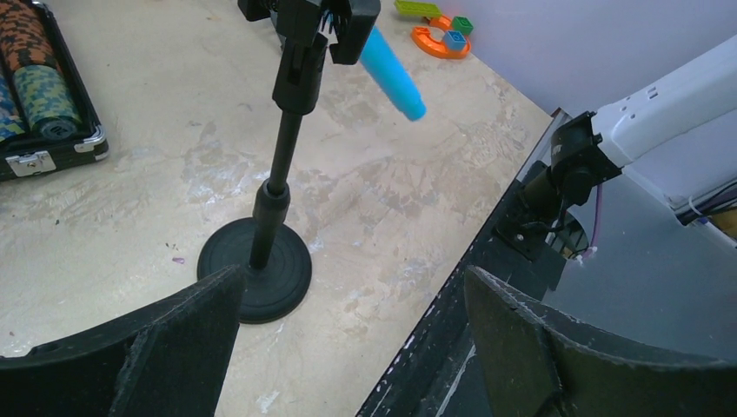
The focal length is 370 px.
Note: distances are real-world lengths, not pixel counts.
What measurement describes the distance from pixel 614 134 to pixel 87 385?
491mm

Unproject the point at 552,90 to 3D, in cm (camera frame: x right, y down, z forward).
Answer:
(35.4, -24.1, 73.9)

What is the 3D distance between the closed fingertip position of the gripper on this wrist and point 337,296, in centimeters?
25.4

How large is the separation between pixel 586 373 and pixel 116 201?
16.38 inches

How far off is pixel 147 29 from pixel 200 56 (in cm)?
7.5

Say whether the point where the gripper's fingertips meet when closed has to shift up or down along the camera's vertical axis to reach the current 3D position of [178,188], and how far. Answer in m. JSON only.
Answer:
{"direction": "up", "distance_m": 0.048}

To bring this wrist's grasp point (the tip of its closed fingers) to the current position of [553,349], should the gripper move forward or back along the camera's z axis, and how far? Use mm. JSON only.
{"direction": "back", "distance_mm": 71}

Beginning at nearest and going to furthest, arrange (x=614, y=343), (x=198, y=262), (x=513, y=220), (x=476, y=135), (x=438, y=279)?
(x=614, y=343) < (x=198, y=262) < (x=438, y=279) < (x=513, y=220) < (x=476, y=135)

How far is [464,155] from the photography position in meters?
0.581

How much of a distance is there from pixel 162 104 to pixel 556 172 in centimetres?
49.2

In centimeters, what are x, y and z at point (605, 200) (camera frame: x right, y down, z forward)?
(40.0, -2.0, 64.1)

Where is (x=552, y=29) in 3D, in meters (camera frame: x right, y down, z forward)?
(0.326, -0.334, 0.677)

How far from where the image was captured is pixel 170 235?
1.194ft

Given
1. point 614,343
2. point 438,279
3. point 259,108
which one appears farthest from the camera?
point 259,108

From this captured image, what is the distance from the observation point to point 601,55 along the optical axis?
0.656m

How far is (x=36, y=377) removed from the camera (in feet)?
0.180

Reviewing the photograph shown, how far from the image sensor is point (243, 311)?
1.116 feet

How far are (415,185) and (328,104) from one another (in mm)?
171

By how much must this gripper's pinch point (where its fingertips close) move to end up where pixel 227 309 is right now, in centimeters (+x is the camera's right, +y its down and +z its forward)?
(-4.2, 0.9, -2.1)

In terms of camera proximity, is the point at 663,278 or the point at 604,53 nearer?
the point at 663,278

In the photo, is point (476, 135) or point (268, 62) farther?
point (476, 135)

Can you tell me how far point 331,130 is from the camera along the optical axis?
510 mm

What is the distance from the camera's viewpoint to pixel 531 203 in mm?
538

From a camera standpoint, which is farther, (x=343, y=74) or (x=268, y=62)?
(x=343, y=74)

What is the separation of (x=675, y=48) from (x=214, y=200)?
72.9cm

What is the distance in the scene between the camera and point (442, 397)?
1.212ft

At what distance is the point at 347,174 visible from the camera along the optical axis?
1.575 ft
